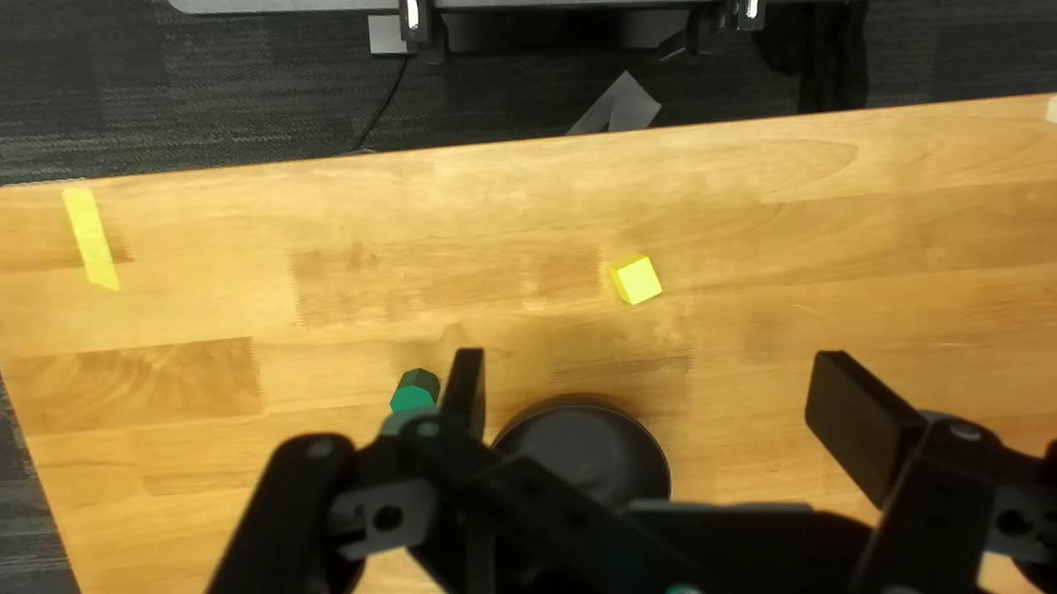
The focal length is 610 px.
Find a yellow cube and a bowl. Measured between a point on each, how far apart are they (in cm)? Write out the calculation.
Yellow cube: at (637, 281), depth ~ 52.0 cm
Bowl: at (595, 449), depth ~ 58.8 cm
Offset across the image ~ 16.3 cm
Depth offset = 58.8 - 52.0 = 6.8 cm
Straight-line distance = sqrt(offset across the image**2 + depth offset**2) = sqrt(16.3**2 + 6.8**2) = 17.7 cm
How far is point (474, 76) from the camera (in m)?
1.27
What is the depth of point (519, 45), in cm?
118.0
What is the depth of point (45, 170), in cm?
129.1
